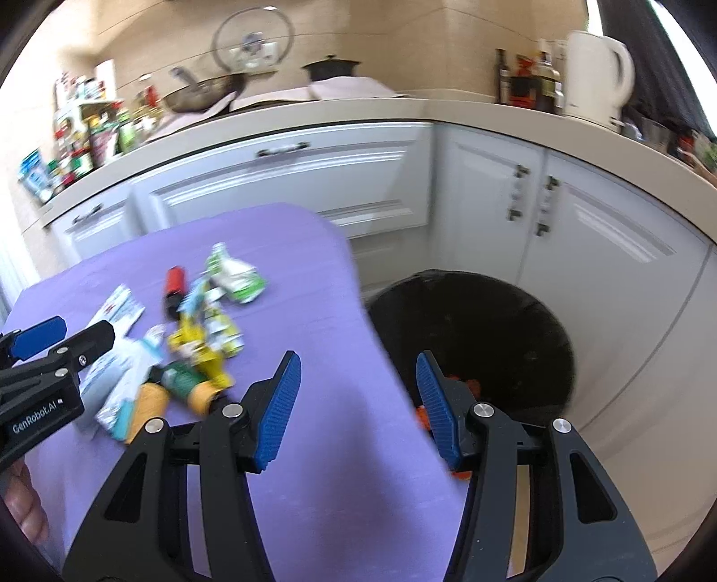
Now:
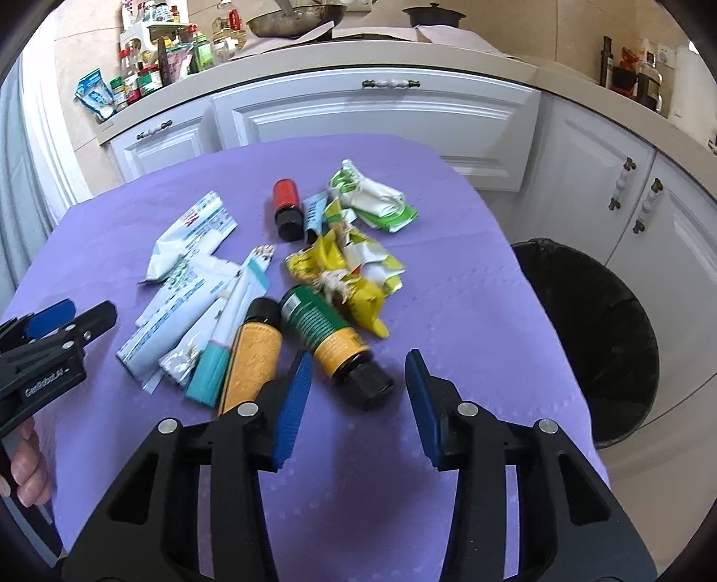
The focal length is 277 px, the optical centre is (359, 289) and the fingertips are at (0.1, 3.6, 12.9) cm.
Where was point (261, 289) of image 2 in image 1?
[154, 359]
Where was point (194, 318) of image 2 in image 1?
[115, 384]
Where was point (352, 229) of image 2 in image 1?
[212, 307]
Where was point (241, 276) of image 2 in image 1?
[139, 352]
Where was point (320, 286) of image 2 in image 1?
[184, 354]
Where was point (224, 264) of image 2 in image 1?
[132, 342]
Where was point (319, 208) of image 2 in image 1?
[196, 290]
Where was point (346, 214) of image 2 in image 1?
[210, 294]
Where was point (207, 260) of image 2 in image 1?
[121, 341]
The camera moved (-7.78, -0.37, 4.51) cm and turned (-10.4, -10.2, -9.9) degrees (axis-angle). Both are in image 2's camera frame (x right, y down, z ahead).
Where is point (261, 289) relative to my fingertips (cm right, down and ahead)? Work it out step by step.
In image 1: (154, 359)
Lens distortion: too large to triangulate
Depth by eye ≈ 15.6 cm
Right of the camera ≈ -5.8 cm
Down from the camera ≈ 0.0 cm
From the fingertips = (right, down, depth) - fingertips = (-5.8, 0.0, 15.6) - (0.1, 3.6, 12.9) = (-5.9, -3.6, 2.7) cm
If I closed now, would that point be between the fingertips? no
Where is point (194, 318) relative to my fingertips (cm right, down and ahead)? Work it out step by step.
In image 1: (115, 384)
Lens distortion: too large to triangulate
Depth by eye ≈ 13.7 cm
Right of the camera ≈ -9.4 cm
Down from the camera ≈ 1.7 cm
From the fingertips = (right, down, depth) - fingertips = (-9.4, 1.7, 13.7) - (0.1, 3.6, 12.9) = (-9.5, -1.9, 0.8) cm
If I closed now, would that point be between the fingertips? no
